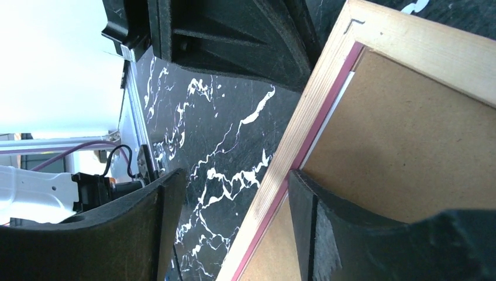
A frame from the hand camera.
the brown backing board at (402, 157) L/R	Right.
the brown backing board at (402, 157) range from camera	10.5 cm.
